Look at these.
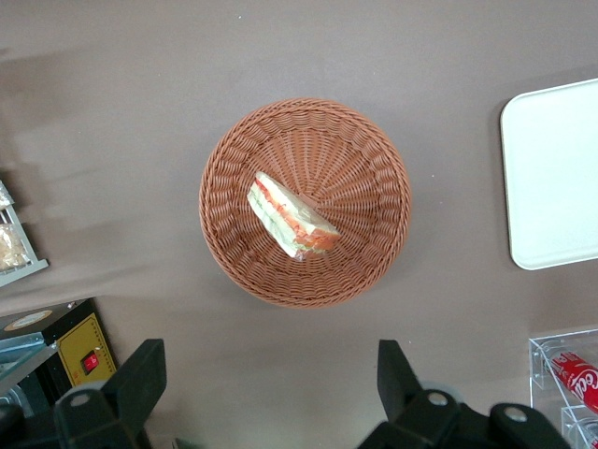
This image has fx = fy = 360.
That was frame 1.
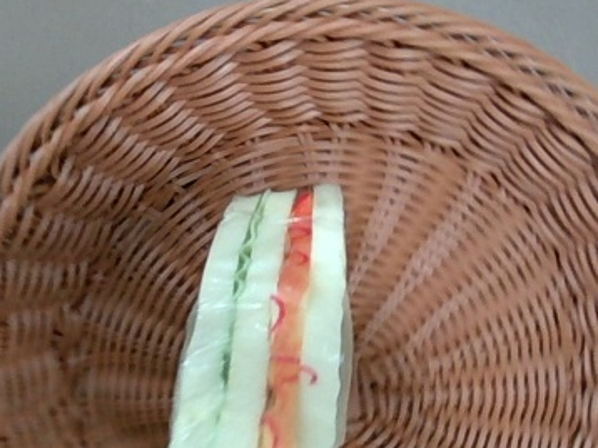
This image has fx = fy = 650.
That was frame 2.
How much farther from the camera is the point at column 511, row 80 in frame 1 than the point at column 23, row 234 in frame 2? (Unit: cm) 27 centimeters
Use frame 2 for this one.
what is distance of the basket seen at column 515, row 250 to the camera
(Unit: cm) 27 centimeters
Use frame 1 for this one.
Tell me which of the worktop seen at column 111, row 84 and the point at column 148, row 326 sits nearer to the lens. The worktop seen at column 111, row 84
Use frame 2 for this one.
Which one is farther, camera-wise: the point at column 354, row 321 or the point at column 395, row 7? The point at column 354, row 321
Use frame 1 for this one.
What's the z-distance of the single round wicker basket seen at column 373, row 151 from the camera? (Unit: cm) 50 centimeters
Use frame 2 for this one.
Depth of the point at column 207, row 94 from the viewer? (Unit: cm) 24 centimeters
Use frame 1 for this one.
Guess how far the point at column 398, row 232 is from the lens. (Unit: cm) 50 centimeters
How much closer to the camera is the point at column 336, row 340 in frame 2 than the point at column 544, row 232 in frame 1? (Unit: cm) 35 centimeters
